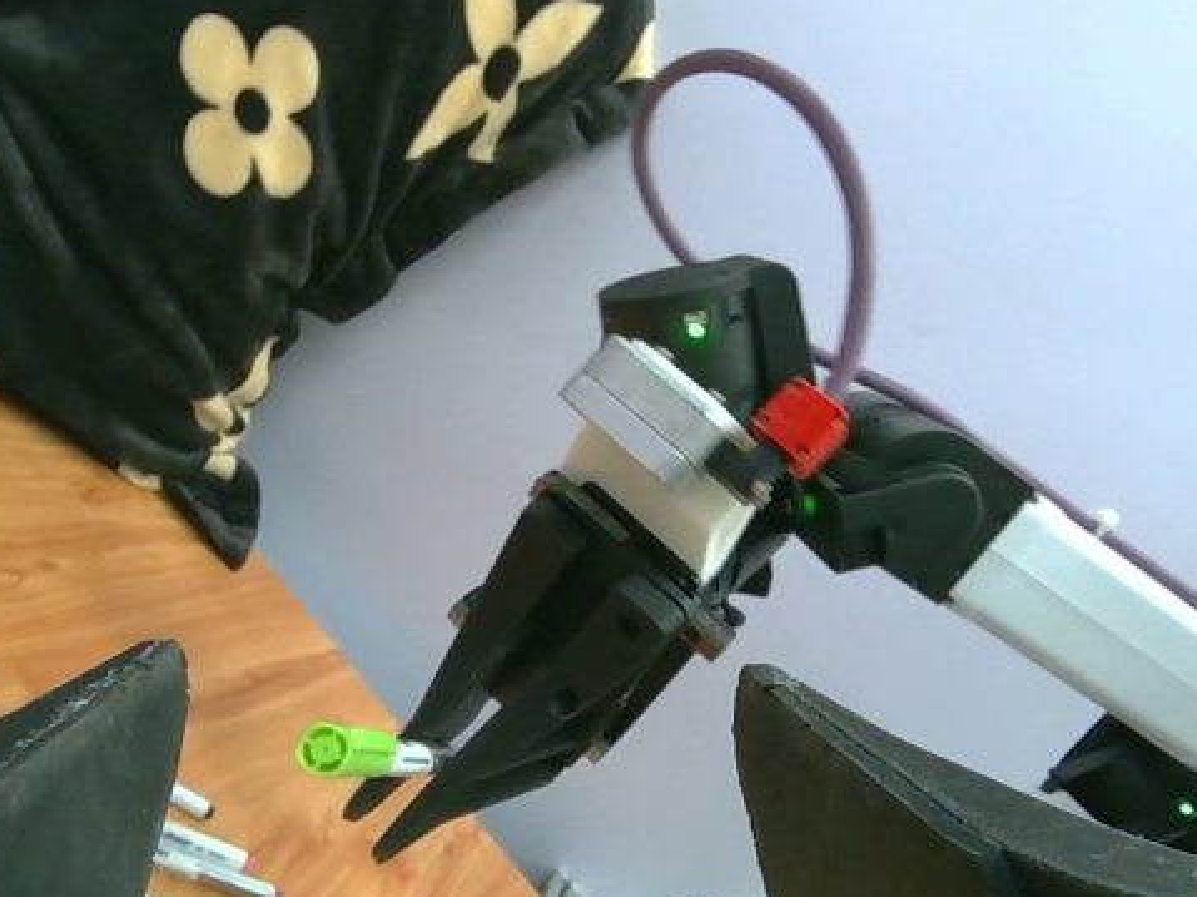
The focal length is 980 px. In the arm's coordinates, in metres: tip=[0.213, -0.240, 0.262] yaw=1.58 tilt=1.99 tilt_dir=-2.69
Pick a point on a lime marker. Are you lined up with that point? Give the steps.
Lime marker: at (336, 750)
Spot straight below the gripper: below the image
Gap right in the image ≈ 0.012 m
Gap up in the image ≈ 0.062 m
Image right, in the arm's axes = (cos(yaw), sin(yaw)) = (cos(1.58), sin(1.58)) = (-0.009, 1.000)
Image up, in the arm's axes = (-sin(yaw), cos(yaw)) = (-1.000, -0.009)
Move = gap right · image right + gap up · image up = 0.012 · (-0.009, 1.000) + 0.062 · (-1.000, -0.009) = (-0.062, 0.011) m
New position = tip + move = (0.213, -0.240) + (-0.062, 0.011) = (0.151, -0.229) m
Length of the move = √((-0.062)² + 0.011²) = 0.063 m
Lined up (within 0.02 m)? 0.063 ≥ 0.02, so no
